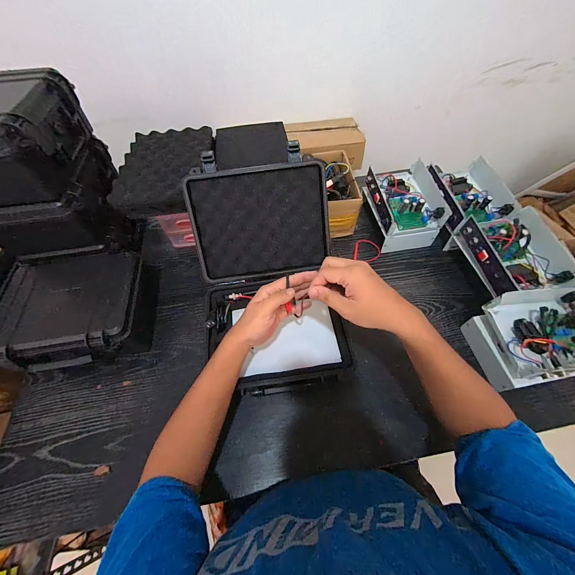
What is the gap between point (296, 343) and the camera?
0.514 meters

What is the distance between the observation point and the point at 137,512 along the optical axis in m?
0.312

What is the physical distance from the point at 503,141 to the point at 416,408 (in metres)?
1.494

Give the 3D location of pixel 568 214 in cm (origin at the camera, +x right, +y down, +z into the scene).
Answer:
(145.6, -37.7, 133.0)

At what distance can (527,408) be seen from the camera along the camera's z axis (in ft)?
1.790

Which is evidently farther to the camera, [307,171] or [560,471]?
[307,171]

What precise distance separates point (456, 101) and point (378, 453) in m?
1.530

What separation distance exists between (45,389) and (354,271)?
66.6cm

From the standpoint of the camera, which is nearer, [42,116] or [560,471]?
[560,471]

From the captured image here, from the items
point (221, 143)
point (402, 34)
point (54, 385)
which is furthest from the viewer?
point (402, 34)

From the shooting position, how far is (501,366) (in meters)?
0.497

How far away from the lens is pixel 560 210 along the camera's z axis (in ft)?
4.459

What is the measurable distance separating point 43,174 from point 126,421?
0.491m

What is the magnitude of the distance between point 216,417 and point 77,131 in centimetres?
63.7

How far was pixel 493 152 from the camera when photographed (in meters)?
1.324

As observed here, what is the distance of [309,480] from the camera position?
17.34 inches

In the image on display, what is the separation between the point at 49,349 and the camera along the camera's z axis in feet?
1.661

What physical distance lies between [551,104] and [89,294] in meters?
1.935

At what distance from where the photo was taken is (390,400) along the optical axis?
1.733 feet

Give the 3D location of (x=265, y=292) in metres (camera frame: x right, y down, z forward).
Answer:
(-0.034, 0.008, 0.395)

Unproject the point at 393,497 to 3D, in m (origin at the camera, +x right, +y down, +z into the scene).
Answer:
(0.140, 0.277, 0.340)

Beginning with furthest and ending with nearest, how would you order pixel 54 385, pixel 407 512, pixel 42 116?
pixel 54 385 → pixel 42 116 → pixel 407 512
